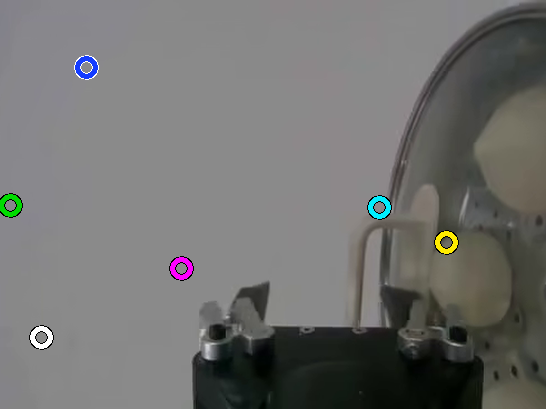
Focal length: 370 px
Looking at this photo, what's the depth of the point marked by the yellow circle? 0.275 metres
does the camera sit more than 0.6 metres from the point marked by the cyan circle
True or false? false
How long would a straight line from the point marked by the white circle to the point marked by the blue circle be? 0.396 metres
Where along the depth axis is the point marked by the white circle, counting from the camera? 0.572 metres
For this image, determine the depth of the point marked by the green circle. 0.513 metres
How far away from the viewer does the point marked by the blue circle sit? 0.457 metres
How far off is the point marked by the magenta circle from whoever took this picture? 0.519 metres
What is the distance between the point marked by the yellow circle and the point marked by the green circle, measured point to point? 0.537 metres
